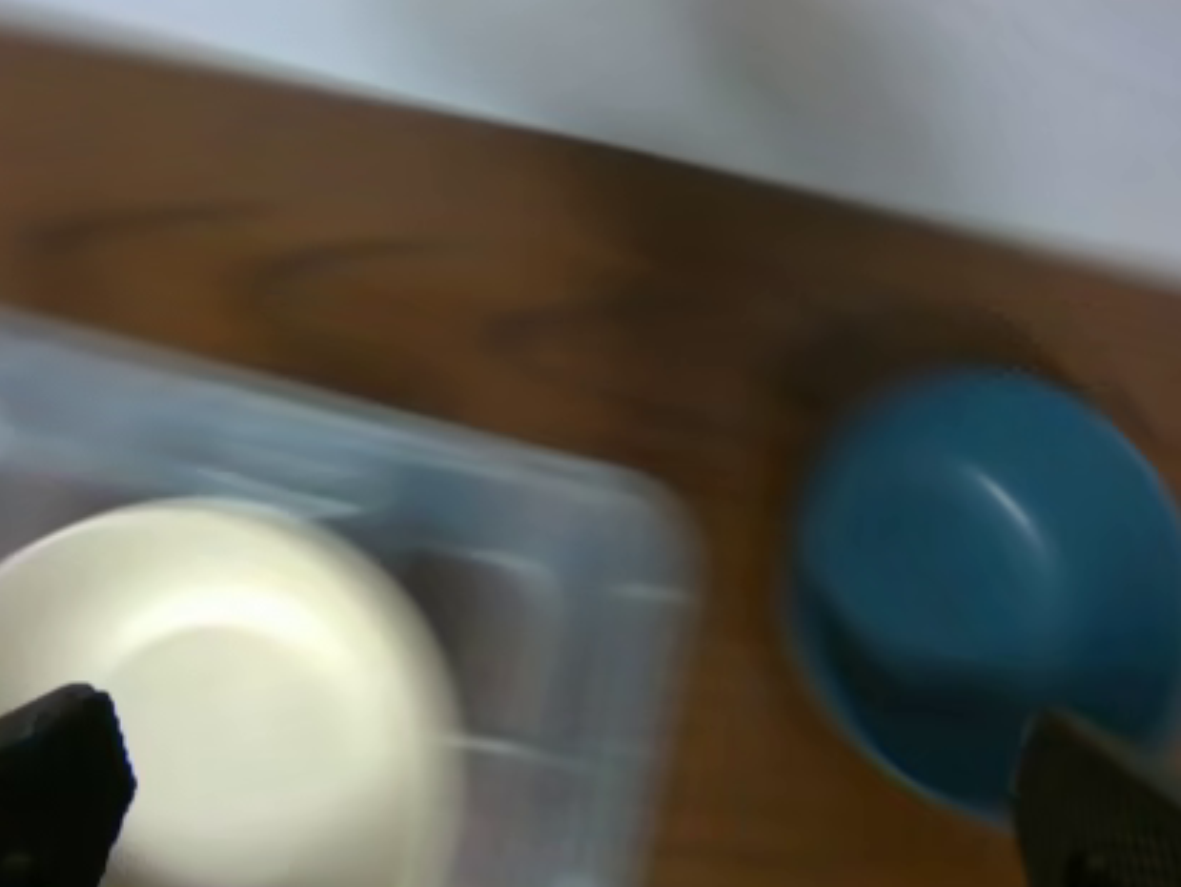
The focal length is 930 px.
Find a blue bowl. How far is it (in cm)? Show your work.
Position in the image: (999, 576)
Edge pixels: (804, 668), (1172, 504)
Span in pixels = sqrt((1172 - 804)**2 + (668 - 504)**2) = 403 px
True span ~ 16.8 cm
Distance = focal length * true span / span in pixels = 930 * 16.8 / 403 = 38.8 cm
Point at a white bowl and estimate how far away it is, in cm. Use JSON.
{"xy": [193, 605], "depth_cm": 32.9}
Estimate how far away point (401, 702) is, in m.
0.313
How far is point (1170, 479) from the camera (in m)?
0.443
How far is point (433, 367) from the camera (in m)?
0.403
